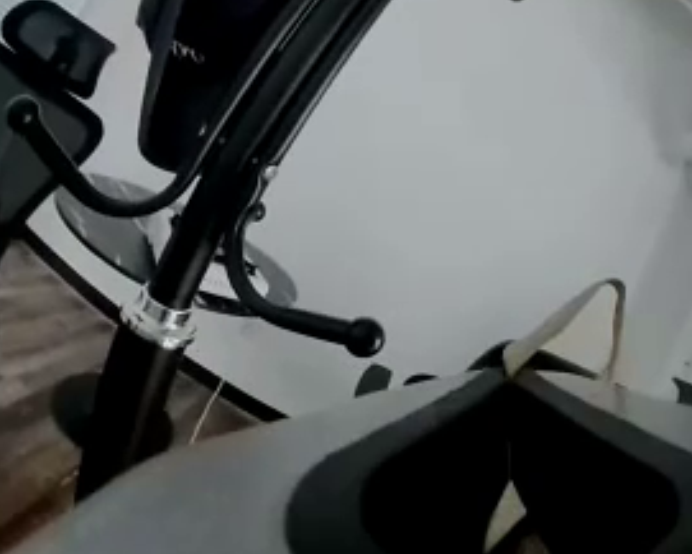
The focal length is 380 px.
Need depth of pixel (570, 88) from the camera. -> About 4.6 feet.
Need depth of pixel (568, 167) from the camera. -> About 4.7 feet.
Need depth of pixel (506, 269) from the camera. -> About 5.1 feet.
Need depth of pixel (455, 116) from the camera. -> About 5.0 feet.
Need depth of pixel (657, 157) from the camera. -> About 4.4 feet.
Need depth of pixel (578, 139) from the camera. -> About 4.7 feet.
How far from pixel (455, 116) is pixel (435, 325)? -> Just about 3.0 feet.
